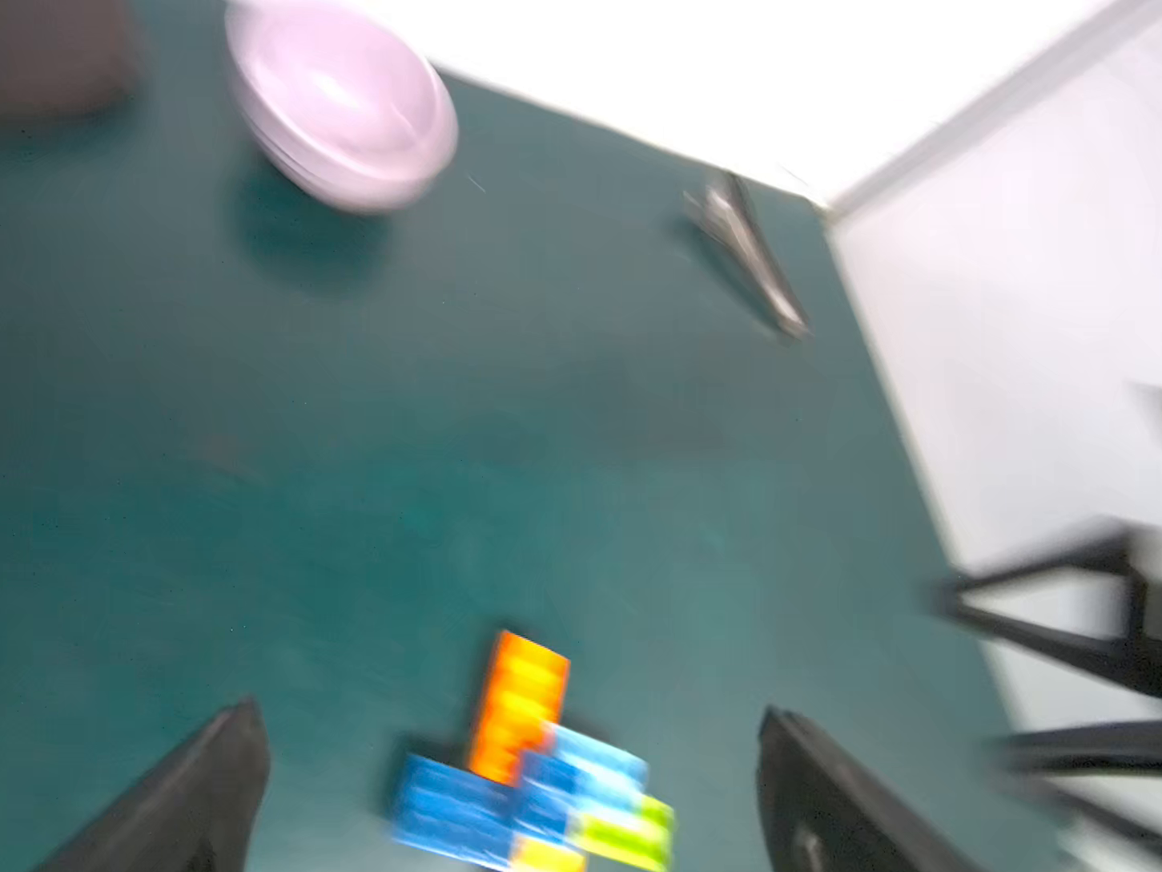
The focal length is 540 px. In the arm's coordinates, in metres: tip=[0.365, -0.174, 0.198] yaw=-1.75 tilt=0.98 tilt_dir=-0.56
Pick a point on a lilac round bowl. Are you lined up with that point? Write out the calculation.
Lilac round bowl: at (342, 97)
Spot straight below the gripper: (319, 715)
Error right in the picture: about -0.036 m (as if seen from straight overhead; perspective puts the point's pixel right of the landing spot)
Error up in the picture: about 0.342 m
Picture right, in the arm's axes = (cos(yaw), sin(yaw)) = (cos(-1.75), sin(-1.75)) = (-0.178, -0.984)
Picture up, in the arm's axes = (-sin(yaw), cos(yaw)) = (0.984, -0.178)
Move = error right * picture right + error up * picture up = -0.036 * (-0.178, -0.984) + 0.342 * (0.984, -0.178) = (0.343, -0.025) m
Goal = tip + move = (0.365, -0.174) + (0.343, -0.025) = (0.708, -0.199) m
Length of the move = sqrt(0.343^2 + (-0.025)^2) = 0.344 m
Lined up (within 0.02 m)? 0.344 >= 0.02, so no
